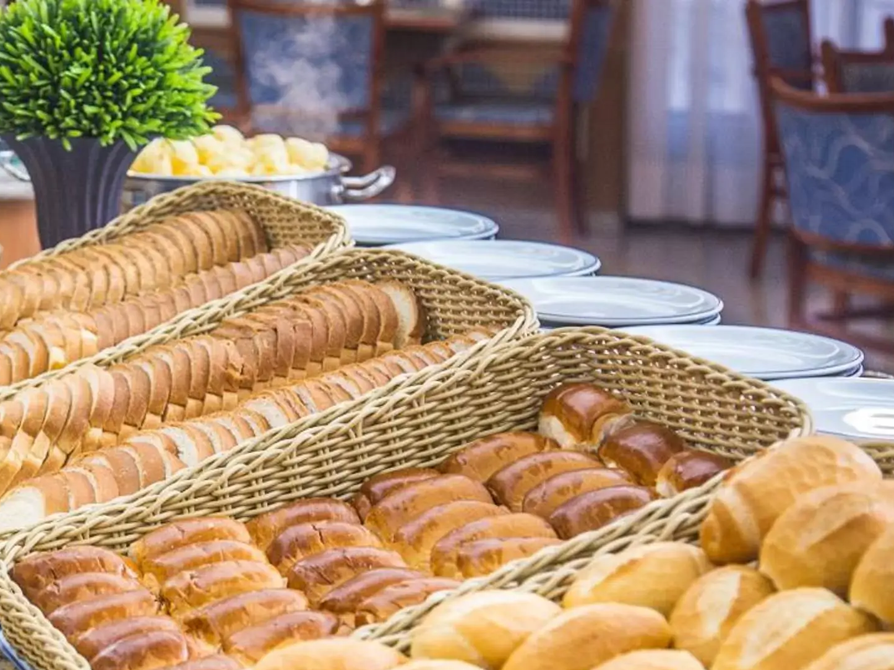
length (the white plate near 762,349): 0.2 metres
